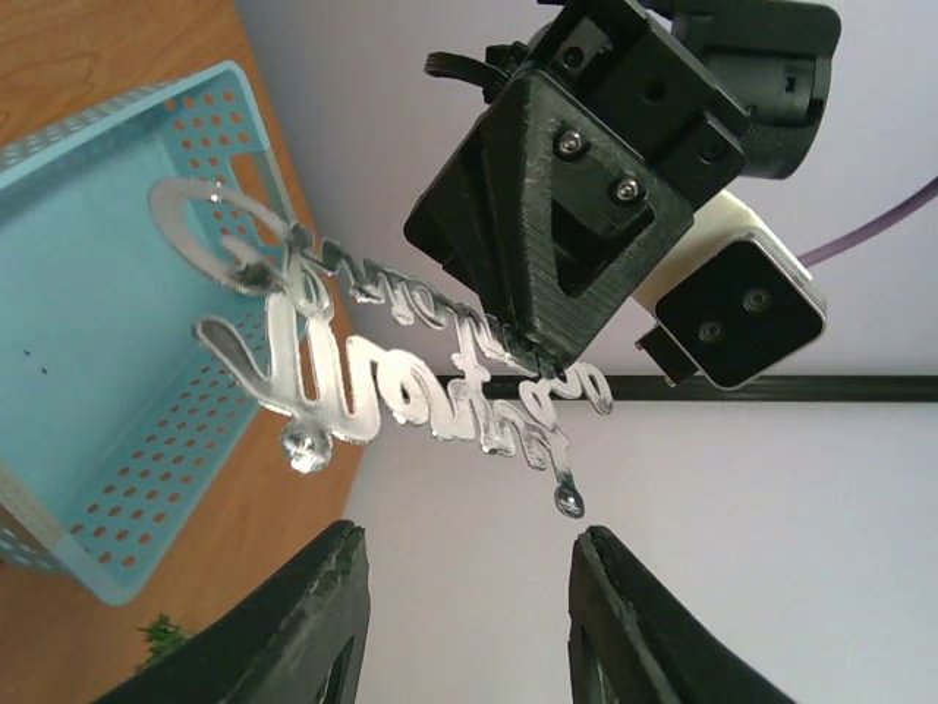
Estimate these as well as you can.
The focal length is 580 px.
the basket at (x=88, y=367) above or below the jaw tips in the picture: above
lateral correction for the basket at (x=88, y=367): left
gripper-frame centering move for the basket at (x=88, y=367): 25.5 cm to the left, 11.1 cm down
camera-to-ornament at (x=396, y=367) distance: 9.1 cm
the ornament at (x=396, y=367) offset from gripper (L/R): 1.3 cm to the left
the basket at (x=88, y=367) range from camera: 37.3 cm
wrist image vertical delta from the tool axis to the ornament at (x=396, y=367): 2.9 cm up
